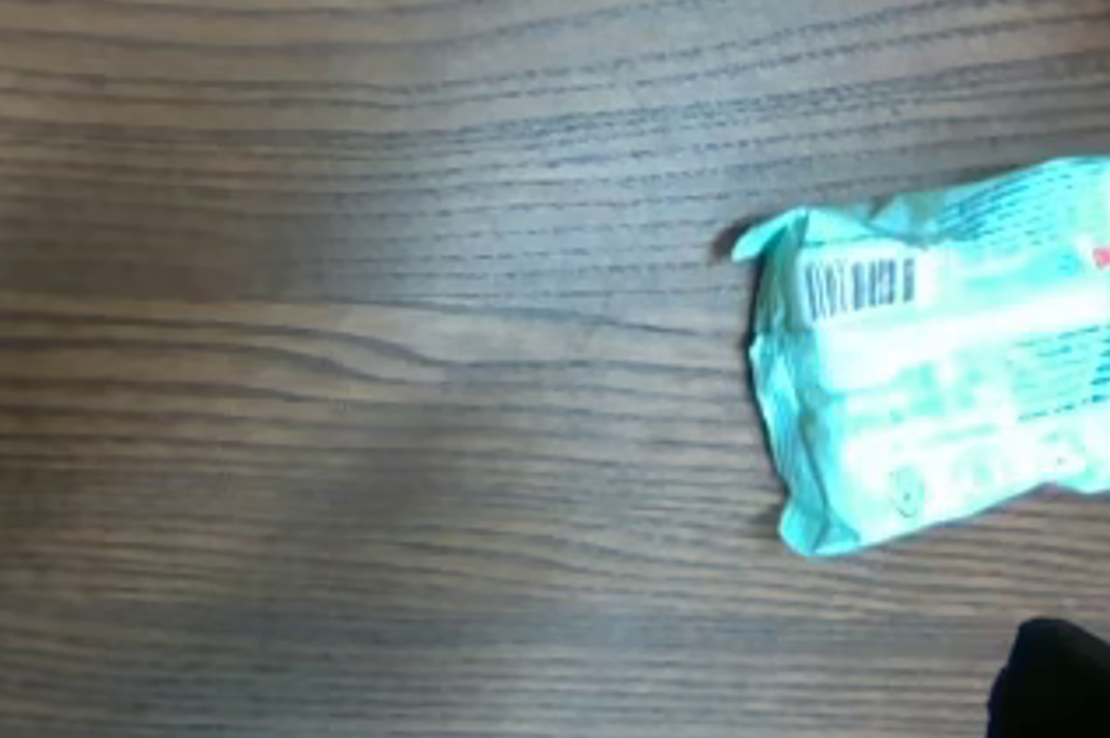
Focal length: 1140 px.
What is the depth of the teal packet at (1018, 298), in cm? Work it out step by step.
Actual span ≈ 7.0 cm
Edges: (993, 179), (1058, 484)
Span in pixels = √((1058 − 993)² + (484 − 179)²) = 312 px
Depth = focal length × actual span / span in pixels = 1140 × 7.0 / 312 = 25.6 cm
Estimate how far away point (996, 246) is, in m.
0.250
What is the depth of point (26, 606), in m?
0.263
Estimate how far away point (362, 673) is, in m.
0.267
